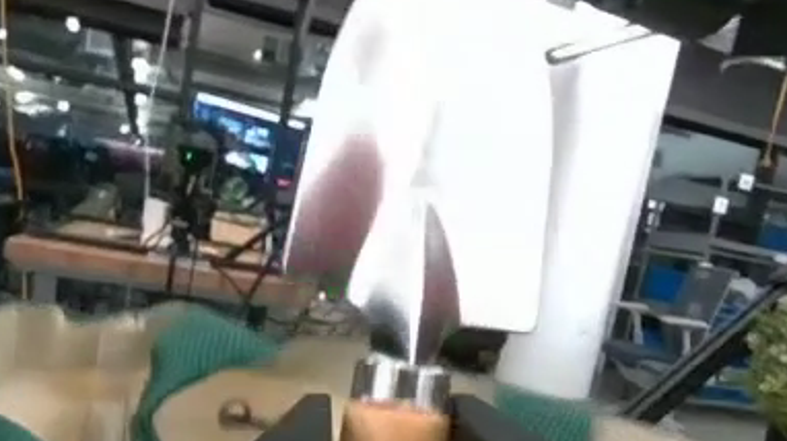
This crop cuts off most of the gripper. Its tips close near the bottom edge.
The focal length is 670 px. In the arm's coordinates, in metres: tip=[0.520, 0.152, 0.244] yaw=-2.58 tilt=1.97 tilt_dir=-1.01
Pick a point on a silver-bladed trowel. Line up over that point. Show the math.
Silver-bladed trowel: pixel (417, 233)
Going straight down, the gripper lands at: (393, 429)
Error right in the image: about 0.004 m
Error up in the image: about -0.007 m (measured parallel to the ground, though from here the point appears above the landing spot)
Image right, in the arm's axes = (cos(yaw), sin(yaw)) = (cos(-2.58), sin(-2.58)) = (-0.846, -0.533)
Image up, in the arm's axes = (-sin(yaw), cos(yaw)) = (0.533, -0.846)
Move = error right * image right + error up * image up = 0.004 * (-0.846, -0.533) + (-0.007) * (0.533, -0.846) = (-0.007, 0.004) m
Target = tip + move = (0.520, 0.152) + (-0.007, 0.004) = (0.513, 0.156) m
Distance to move = sqrt((-0.007)^2 + 0.004^2) = 0.008 m
Already lined up (within 0.02 m)? 0.008 < 0.02, so yes
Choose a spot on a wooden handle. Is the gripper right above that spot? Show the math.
Wooden handle: pixel (394, 433)
Going straight down, the gripper lands at: (393, 429)
Error right in the image: about -0.001 m
Error up in the image: about -0.013 m
Image right, in the arm's axes = (cos(yaw), sin(yaw)) = (cos(-2.58), sin(-2.58)) = (-0.846, -0.533)
Image up, in the arm's axes = (-sin(yaw), cos(yaw)) = (0.533, -0.846)
Move = error right * image right + error up * image up = -0.001 * (-0.846, -0.533) + (-0.013) * (0.533, -0.846) = (-0.006, 0.012) m
Target = tip + move = (0.520, 0.152) + (-0.006, 0.012) = (0.514, 0.164) m
Distance to move = sqrt((-0.006)^2 + 0.012^2) = 0.013 m
Lined up (within 0.02 m)? 0.013 < 0.02, so yes
